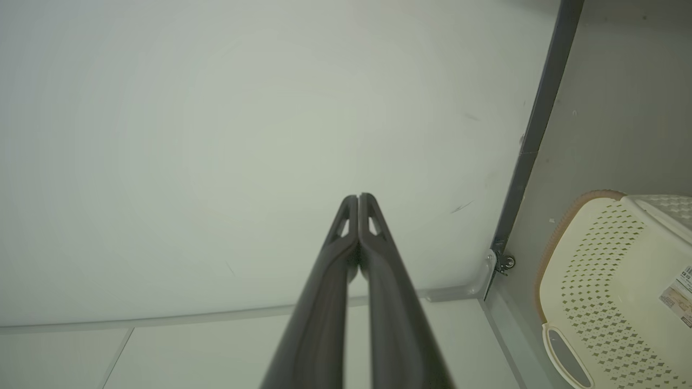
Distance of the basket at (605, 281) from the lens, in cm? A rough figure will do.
45cm
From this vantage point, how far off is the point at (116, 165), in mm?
569mm
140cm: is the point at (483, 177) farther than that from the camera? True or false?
False
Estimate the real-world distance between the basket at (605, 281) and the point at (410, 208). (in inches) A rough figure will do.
16in
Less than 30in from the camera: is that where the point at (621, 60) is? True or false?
True
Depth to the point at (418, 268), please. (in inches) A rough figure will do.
33in
